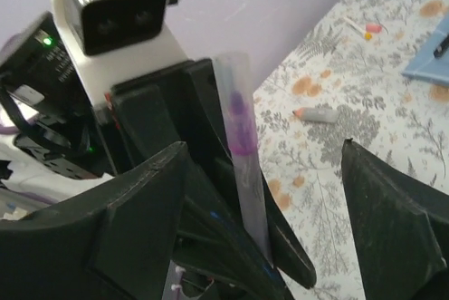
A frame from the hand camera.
**Question for the scene: gripper goes 0.82 inches ahead in its facing direction — is the purple pen at (x=230, y=66) still beyond it?**
No

**Is the purple pen at (x=230, y=66) leftwards compared to the claw?**
Yes

